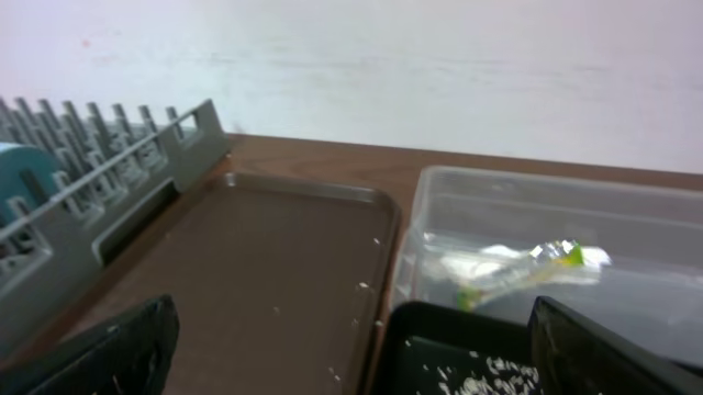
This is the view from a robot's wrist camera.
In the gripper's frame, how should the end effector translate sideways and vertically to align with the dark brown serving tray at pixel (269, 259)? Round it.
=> Left 0.09 metres, down 0.17 metres
